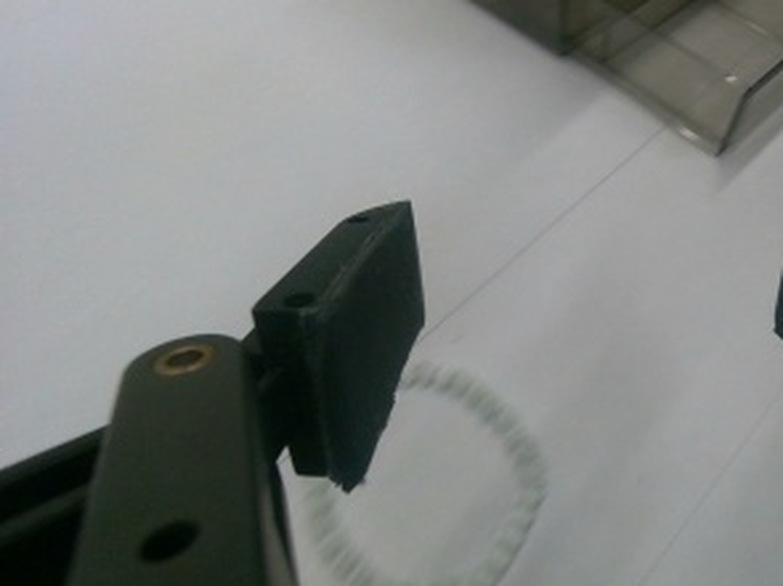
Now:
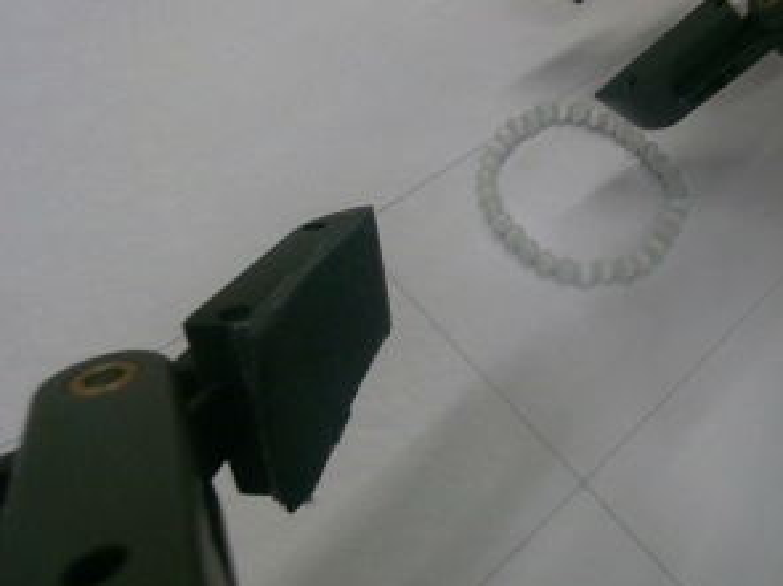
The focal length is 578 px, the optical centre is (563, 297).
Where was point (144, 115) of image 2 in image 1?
out of view
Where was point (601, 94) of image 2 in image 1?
moved
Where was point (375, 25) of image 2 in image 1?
[213, 278]
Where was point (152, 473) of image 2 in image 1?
on the gripper
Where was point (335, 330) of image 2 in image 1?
on the gripper
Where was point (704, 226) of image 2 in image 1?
[566, 503]
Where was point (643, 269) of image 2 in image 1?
[492, 575]
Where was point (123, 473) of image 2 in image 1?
on the gripper
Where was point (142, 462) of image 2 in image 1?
on the gripper
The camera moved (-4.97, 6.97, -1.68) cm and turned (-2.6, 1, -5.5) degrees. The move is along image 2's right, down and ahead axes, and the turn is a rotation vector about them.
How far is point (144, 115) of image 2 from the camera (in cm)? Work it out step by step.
In image 1: out of view, so can't triangulate
Depth by eye ≈ 17.3 cm
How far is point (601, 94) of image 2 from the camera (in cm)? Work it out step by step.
In image 1: it moved, so can't triangulate
Depth by eye ≈ 15.6 cm
